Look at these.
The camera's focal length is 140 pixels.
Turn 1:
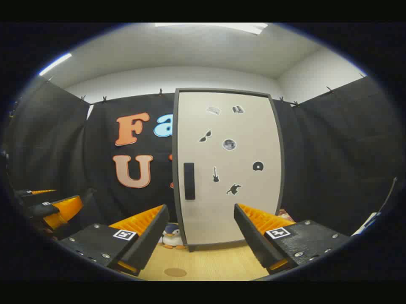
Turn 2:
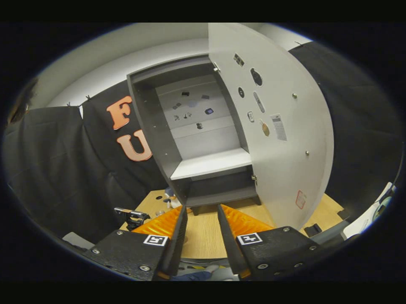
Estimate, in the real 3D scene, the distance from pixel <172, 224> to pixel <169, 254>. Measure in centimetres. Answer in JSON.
{"value_cm": 4.2}

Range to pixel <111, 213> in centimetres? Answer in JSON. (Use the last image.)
{"value_cm": 83.8}

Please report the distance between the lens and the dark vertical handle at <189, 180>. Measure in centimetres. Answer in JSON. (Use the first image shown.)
{"value_cm": 49.2}

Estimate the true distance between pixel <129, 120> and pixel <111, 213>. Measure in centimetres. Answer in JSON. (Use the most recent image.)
{"value_cm": 88.9}

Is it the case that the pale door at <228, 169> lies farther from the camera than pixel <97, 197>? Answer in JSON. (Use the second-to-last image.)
{"value": false}

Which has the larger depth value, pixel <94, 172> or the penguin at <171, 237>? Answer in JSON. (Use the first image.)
{"value": "pixel <94, 172>"}

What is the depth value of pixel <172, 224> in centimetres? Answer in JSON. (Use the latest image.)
{"value_cm": 9.8}

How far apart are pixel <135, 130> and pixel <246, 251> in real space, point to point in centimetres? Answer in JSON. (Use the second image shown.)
{"value_cm": 97.7}

